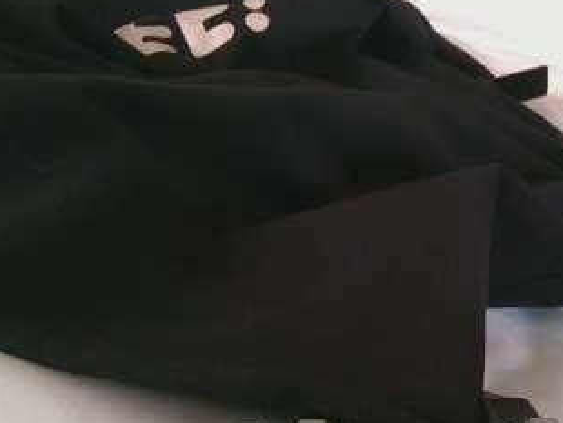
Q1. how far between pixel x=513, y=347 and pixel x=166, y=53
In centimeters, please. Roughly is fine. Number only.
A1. 27

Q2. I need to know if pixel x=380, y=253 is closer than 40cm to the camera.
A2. yes

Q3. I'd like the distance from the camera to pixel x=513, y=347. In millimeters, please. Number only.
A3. 268

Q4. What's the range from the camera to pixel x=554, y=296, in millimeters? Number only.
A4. 292

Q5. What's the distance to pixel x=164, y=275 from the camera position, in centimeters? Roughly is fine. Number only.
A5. 23

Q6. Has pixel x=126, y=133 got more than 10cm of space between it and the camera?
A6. yes

